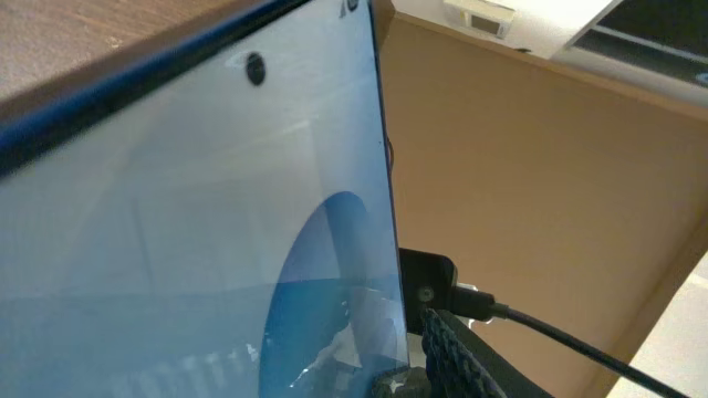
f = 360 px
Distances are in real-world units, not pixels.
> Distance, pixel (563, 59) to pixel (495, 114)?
Around 17.3 cm
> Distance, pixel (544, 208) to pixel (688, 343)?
Around 185.3 cm
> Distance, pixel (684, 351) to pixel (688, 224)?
Around 172.5 cm
